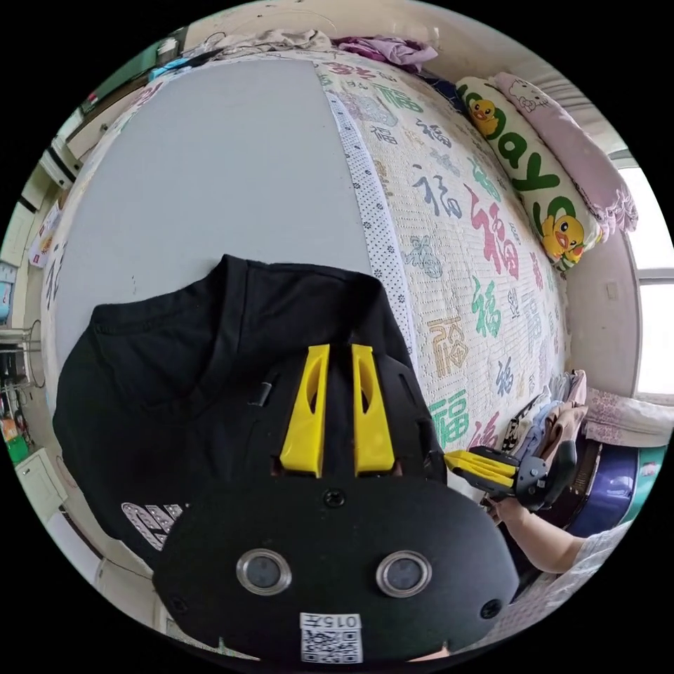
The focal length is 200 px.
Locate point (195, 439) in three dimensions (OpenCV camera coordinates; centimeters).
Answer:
(-14.8, 9.9, 15.7)

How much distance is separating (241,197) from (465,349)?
381 mm

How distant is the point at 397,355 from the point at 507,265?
41.6 centimetres

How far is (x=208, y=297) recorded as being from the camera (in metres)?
0.161

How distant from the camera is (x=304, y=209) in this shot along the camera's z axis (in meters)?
0.196

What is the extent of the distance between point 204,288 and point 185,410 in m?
0.121

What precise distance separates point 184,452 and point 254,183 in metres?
0.314

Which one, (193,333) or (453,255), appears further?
(453,255)

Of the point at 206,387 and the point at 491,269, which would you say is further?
the point at 491,269

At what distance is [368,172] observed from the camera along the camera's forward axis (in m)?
0.230

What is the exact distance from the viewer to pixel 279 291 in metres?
0.180

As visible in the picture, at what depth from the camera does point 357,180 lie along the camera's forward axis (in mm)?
220

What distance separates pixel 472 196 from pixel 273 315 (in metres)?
0.510

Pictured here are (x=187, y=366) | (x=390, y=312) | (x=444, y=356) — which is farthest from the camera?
(x=444, y=356)

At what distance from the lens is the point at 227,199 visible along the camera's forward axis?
16.7 centimetres

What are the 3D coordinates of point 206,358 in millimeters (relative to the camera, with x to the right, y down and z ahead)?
(-126, 13, 162)

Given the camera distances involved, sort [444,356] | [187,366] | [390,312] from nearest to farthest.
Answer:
[187,366] < [390,312] < [444,356]

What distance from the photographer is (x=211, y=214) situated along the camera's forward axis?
0.163m

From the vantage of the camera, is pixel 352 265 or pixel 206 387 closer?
pixel 206 387

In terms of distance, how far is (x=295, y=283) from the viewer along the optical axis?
0.606ft

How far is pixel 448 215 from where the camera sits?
0.283 metres

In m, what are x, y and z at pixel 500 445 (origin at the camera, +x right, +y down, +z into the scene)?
(0.387, 0.242, 0.339)

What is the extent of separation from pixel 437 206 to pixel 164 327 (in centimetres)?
43.2
